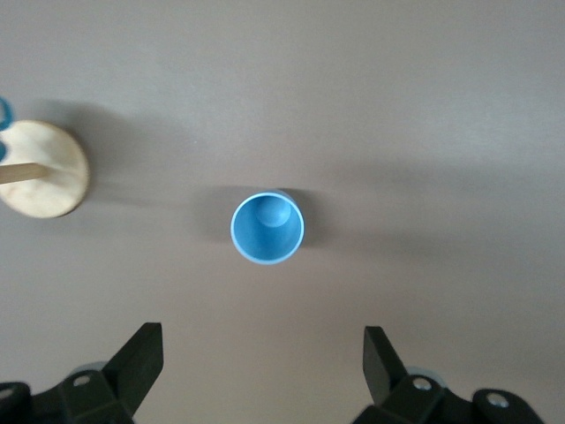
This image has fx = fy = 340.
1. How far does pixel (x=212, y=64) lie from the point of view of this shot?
approximately 428 mm
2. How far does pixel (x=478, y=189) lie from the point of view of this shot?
approximately 454 mm
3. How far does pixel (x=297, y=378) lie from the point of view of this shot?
approximately 526 mm
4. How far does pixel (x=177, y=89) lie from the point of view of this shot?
approximately 436 mm
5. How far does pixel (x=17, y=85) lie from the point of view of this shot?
approximately 439 mm
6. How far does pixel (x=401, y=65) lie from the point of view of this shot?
approximately 422 mm
